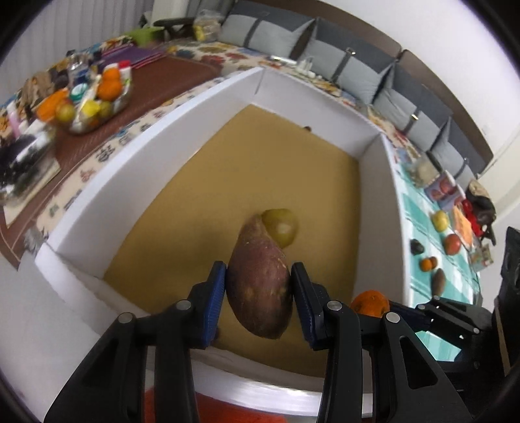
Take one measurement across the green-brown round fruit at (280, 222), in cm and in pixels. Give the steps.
True size ≈ 4.4 cm
Edges: (274, 209), (291, 243)
Size in the image = sqrt((291 - 274)^2 + (243 - 209)^2) = 38 px
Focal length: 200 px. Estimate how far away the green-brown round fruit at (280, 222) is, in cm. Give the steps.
Depth = focal length * true size / size in the image = 200 * 4.4 / 38 = 23.2 cm
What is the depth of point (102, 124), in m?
0.356
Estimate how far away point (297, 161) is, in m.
0.346
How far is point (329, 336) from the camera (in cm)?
6.4
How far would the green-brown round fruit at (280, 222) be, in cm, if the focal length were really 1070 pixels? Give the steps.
Depth = focal length * true size / size in the image = 1070 * 4.4 / 38 = 123.9 cm
